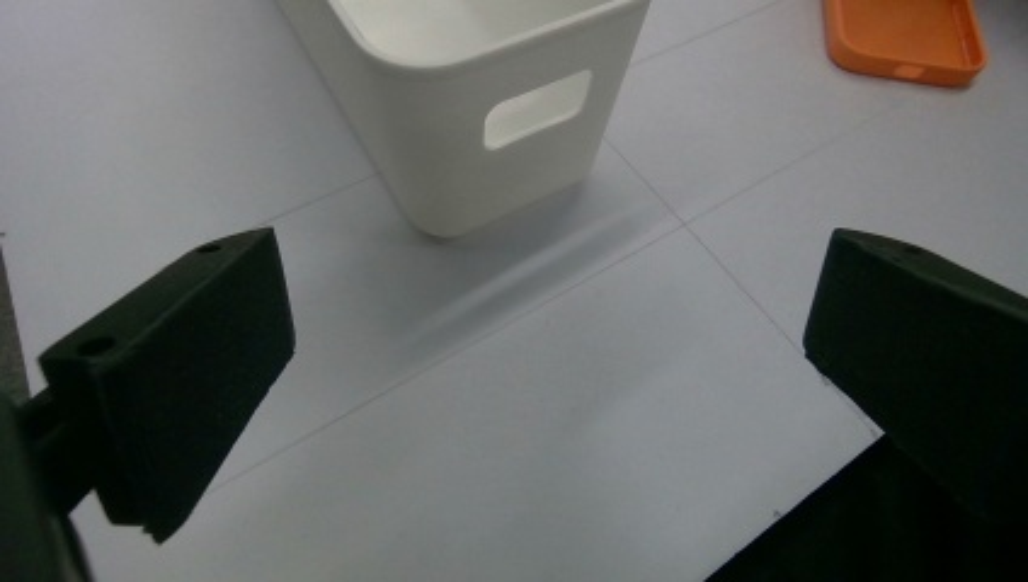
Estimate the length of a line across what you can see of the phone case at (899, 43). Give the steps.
Actual span ≈ 8.5 cm
Edges: (825, 43), (983, 43)
Span in pixels = 983 - 825 = 158 px
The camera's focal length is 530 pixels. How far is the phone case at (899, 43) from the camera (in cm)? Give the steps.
Depth = focal length * actual span / span in pixels = 530 * 8.5 / 158 = 28.5 cm
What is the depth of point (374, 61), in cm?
13.4
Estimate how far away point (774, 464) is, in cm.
17.9
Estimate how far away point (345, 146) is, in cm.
23.9
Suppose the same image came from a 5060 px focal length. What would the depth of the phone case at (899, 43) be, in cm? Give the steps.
Depth = focal length * actual span / span in pixels = 5060 * 8.5 / 158 = 272.2 cm
